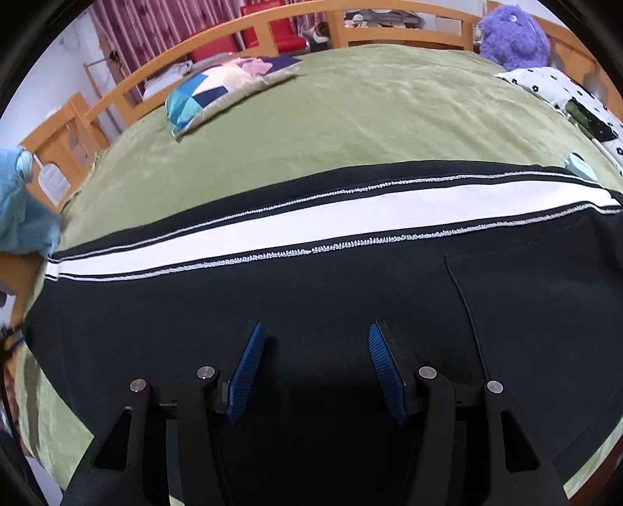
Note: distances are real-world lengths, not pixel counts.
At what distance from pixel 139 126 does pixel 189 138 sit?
0.58m

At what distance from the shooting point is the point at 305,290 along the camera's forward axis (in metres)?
0.15

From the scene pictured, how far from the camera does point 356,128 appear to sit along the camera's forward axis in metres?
0.28

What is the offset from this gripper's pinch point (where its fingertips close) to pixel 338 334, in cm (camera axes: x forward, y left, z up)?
(0.4, -1.2, -0.3)

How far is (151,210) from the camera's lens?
0.28 meters

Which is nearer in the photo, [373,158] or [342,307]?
[342,307]

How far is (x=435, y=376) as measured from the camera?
7.1 cm

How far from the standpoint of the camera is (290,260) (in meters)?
0.16

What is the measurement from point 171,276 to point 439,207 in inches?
8.80

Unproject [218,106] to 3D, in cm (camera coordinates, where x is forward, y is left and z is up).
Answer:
(40.4, 21.2, 34.5)

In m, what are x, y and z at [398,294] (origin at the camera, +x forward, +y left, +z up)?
(0.138, -0.049, -0.018)

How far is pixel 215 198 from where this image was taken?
0.25 m

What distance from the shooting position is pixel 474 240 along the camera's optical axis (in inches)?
5.71

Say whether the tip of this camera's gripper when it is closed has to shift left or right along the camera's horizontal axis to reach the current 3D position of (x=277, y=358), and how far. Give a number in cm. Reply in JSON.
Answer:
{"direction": "left", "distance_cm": 2.3}

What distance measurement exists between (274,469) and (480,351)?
0.14 m

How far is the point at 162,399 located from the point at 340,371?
0.09 m

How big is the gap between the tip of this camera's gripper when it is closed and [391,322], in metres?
0.04

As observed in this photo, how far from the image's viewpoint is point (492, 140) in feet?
0.75

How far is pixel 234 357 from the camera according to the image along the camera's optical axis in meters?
0.09

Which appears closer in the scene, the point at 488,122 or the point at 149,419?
the point at 149,419

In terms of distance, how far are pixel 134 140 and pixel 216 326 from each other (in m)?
0.86

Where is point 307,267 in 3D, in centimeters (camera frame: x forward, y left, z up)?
(15.8, 0.6, -0.2)

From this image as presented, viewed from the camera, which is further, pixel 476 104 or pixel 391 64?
pixel 391 64

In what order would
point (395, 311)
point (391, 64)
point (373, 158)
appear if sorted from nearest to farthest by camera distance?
point (395, 311) → point (373, 158) → point (391, 64)

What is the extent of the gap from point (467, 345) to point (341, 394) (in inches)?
3.05

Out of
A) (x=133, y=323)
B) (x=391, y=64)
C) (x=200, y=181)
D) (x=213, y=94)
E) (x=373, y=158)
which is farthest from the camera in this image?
(x=391, y=64)

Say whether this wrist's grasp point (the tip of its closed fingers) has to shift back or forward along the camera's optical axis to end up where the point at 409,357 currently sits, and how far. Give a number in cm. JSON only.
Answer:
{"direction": "back", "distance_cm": 4.4}
